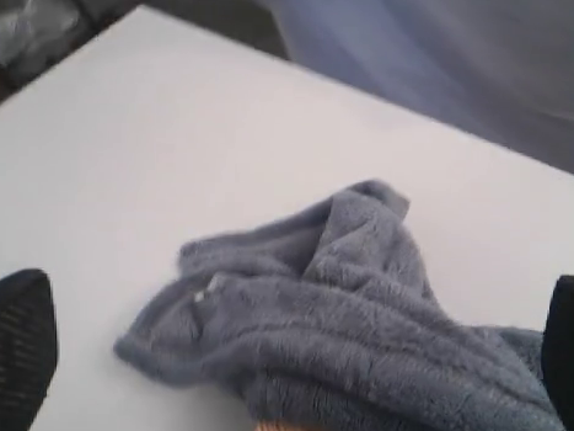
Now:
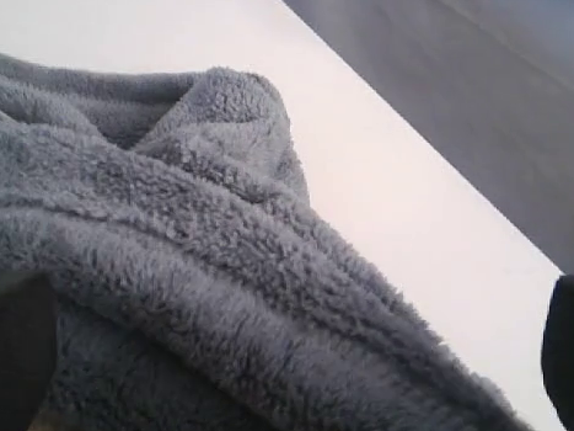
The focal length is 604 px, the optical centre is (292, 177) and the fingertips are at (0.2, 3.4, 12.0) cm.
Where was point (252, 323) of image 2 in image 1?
[354, 357]
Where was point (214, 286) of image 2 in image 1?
[335, 345]
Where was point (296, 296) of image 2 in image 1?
[373, 337]
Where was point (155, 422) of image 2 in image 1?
[332, 416]
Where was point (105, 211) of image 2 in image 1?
[284, 321]
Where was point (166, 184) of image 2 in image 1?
[306, 297]
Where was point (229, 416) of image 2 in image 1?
[359, 405]
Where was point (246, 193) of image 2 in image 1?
[351, 284]
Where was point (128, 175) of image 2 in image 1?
[292, 297]
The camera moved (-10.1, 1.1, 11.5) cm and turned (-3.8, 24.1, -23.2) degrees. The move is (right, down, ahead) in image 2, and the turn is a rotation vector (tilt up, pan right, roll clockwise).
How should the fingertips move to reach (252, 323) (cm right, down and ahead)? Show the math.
Same point in image 1: (354, 357)
Lens distortion: small
With the camera's turn undone = (354, 357) rotated by (3.8, -24.1, 23.2) degrees = (27, 283)
Parallax in x = 27 - 252 = -225 px
Pixels from centre = 27 - 292 = -265 px
Depth = (focal length * move right - pixels from centre * move ahead) / parallax = (604 * (-10.1) - (-265) * 11.5) / (-225) = (-6100.4 - (-3047.5)) / (-225) = -3052.9 / (-225) = 13.6 cm
Right of the camera = (x - centre x) * depth / focal length = (252 - 292) * 13.6 / 604 = -0.9 cm
Down from the camera = (y - centre y) * depth / focal length = (323 - 177) * 13.6 / 604 = 3.3 cm
From the fingertips = (right, down, depth) - fingertips = (-0.9, 3.3, 13.6) - (0.2, 3.4, 12.0) = (-1.1, -0.1, 1.6) cm
Between the fingers? no
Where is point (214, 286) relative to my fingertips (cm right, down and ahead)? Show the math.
Same point in image 1: (335, 345)
Lens distortion: small
With the camera's turn undone = (335, 345) rotated by (3.8, -24.1, 23.2) degrees = (12, 265)
Parallax in x = 12 - 214 = -202 px
Pixels from centre = 12 - 292 = -280 px
Depth = (focal length * move right - pixels from centre * move ahead) / parallax = (604 * (-10.1) - (-280) * 11.5) / (-202) = (-6100.4 - (-3220)) / (-202) = -2880.4 / (-202) = 14.3 cm
Right of the camera = (x - centre x) * depth / focal length = (214 - 292) * 14.3 / 604 = -1.8 cm
Down from the camera = (y - centre y) * depth / focal length = (286 - 177) * 14.3 / 604 = 2.6 cm
From the fingertips = (right, down, depth) - fingertips = (-1.8, 2.6, 14.3) - (0.2, 3.4, 12.0) = (-2.0, -0.8, 2.3) cm
Between the fingers? no
